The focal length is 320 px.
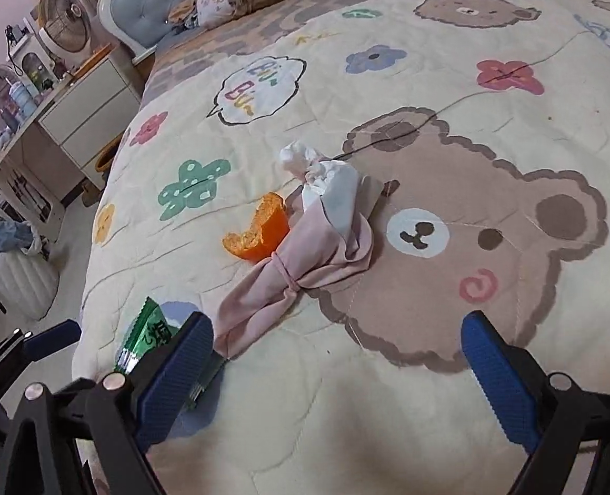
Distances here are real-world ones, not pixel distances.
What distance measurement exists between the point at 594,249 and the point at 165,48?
161.5 centimetres

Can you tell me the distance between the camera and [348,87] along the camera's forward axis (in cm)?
34.1

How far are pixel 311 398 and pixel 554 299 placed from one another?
149 millimetres

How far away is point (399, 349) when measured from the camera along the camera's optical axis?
0.549 ft

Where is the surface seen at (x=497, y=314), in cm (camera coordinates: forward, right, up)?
(15.3, 10.4, -3.9)

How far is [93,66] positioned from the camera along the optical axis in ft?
4.112

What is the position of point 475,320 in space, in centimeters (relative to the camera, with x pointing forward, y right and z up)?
(10.1, 5.9, -2.7)

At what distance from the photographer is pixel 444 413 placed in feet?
0.451

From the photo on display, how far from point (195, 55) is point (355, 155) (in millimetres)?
819

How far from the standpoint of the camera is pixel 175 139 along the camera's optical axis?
1.351 ft

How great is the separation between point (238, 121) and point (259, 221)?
193 millimetres

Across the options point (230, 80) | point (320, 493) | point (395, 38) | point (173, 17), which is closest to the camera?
point (320, 493)

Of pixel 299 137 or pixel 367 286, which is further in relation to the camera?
pixel 299 137

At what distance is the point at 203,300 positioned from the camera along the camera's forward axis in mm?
239

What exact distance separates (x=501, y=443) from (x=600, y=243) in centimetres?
13.7

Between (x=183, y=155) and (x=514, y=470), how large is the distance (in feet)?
1.438

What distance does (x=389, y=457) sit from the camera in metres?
0.135

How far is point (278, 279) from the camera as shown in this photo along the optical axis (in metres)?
0.209

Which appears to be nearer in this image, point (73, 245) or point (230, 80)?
point (230, 80)

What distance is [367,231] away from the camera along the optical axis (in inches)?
8.11

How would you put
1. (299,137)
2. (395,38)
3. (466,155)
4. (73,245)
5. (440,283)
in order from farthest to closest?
1. (73,245)
2. (395,38)
3. (299,137)
4. (466,155)
5. (440,283)

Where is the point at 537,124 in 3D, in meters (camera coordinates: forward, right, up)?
(0.210, 0.197, 0.103)

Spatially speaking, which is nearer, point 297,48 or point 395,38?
point 395,38
